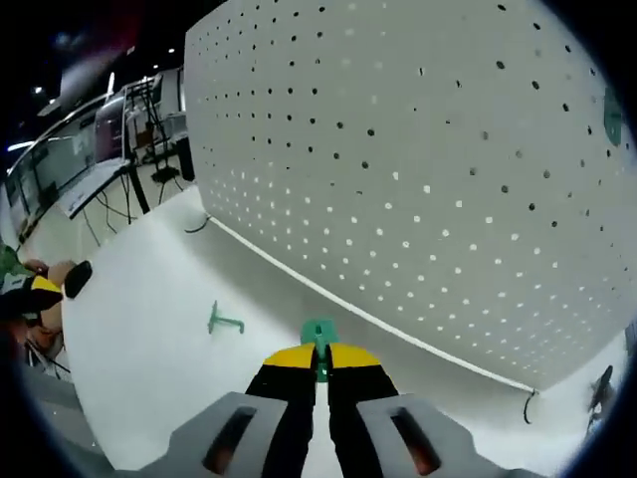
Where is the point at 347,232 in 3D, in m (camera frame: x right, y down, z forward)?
(0.024, -0.013, 0.197)

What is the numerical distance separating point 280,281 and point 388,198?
0.19 metres

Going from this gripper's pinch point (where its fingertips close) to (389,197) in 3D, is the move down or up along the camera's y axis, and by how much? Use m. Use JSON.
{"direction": "up", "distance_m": 0.092}

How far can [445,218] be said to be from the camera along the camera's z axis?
0.439 feet

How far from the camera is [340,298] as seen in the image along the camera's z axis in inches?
10.33

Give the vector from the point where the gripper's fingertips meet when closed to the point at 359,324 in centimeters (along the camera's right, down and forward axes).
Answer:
(3.6, 4.2, 11.9)

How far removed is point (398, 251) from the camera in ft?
0.57

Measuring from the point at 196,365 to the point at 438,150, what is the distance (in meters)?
0.30

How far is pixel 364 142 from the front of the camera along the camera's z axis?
13.9 centimetres

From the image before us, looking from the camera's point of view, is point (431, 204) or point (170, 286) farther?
point (170, 286)

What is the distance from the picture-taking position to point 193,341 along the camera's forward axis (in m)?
0.20

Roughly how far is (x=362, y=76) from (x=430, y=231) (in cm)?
12.6

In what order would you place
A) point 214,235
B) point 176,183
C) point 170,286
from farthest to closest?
point 176,183, point 214,235, point 170,286

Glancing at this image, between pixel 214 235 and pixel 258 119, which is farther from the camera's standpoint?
pixel 214 235

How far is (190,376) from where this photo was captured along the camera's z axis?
0.17 m

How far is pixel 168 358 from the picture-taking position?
0.18 m

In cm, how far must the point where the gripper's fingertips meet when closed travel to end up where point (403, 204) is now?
10.3

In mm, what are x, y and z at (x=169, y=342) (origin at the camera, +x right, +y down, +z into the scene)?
(-192, 121, 193)

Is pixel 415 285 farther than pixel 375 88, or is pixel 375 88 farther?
pixel 415 285

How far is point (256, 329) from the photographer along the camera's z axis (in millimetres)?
230

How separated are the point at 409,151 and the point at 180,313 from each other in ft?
1.02

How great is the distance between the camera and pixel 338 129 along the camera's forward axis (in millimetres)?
144

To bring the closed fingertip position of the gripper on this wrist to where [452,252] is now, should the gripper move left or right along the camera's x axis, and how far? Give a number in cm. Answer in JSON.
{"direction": "right", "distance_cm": 9.2}

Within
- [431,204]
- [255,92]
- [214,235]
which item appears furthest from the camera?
[214,235]

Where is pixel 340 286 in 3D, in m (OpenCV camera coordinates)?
(0.023, 0.048, 0.249)

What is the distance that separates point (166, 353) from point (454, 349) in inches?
13.80

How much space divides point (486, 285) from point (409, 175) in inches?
4.44
